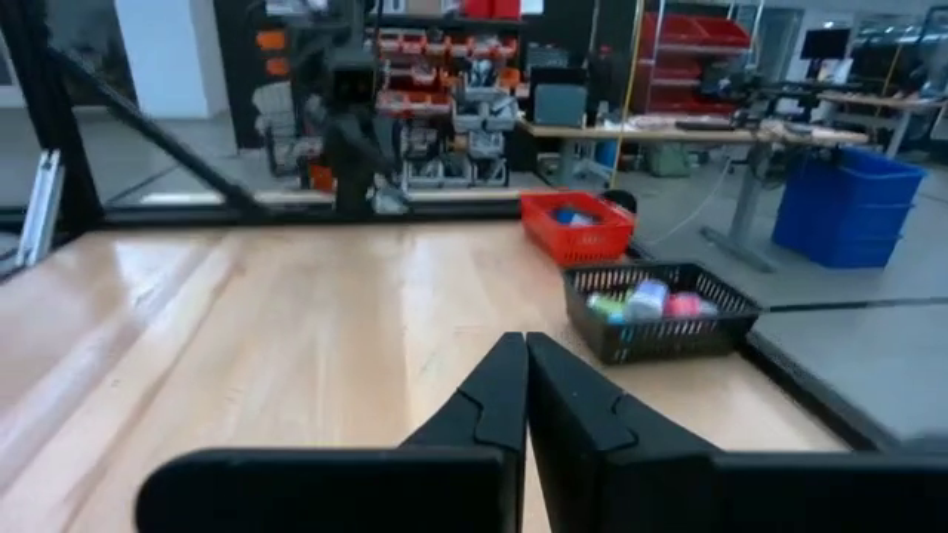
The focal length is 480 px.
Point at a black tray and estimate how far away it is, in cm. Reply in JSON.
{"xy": [656, 339], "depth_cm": 40.2}
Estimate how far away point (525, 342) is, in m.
0.100
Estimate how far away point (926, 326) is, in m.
2.024
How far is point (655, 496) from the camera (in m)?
0.044
